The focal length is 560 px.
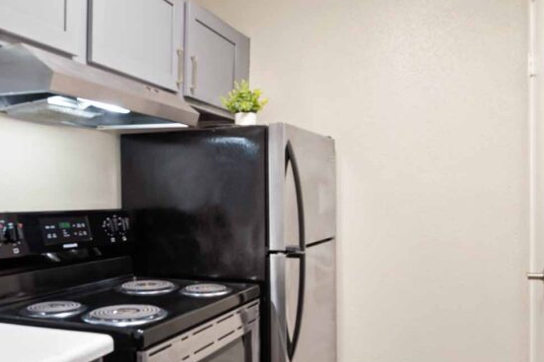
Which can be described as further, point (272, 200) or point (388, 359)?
point (388, 359)

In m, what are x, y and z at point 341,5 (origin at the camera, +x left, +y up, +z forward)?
(-0.36, 0.90, 3.03)

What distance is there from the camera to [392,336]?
9.25 ft

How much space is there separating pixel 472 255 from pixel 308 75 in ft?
4.09

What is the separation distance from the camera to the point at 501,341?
2663 millimetres

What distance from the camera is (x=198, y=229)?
2287 millimetres

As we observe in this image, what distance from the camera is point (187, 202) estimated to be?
7.61 feet

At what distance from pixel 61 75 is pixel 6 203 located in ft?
2.18

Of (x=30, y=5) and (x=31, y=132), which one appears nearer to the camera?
(x=30, y=5)

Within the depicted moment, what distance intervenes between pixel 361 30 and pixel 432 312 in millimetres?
1475

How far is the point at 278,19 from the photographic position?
3.14 m

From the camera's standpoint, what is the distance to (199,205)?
2.29m

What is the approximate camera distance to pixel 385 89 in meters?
2.92

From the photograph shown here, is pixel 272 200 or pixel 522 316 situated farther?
pixel 522 316

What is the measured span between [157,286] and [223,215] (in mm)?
401

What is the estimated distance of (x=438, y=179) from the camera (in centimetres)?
280

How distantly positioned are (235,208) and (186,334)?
74 centimetres

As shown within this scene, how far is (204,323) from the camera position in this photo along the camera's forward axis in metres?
1.70

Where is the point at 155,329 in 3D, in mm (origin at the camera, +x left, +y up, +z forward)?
(306, -388, 1431)

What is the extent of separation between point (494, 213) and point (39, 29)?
211 cm

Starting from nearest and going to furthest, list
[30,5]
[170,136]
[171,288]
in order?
1. [30,5]
2. [171,288]
3. [170,136]

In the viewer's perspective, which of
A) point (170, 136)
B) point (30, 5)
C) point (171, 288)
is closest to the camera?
point (30, 5)

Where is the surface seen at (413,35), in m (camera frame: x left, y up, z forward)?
(-0.70, 0.71, 2.89)
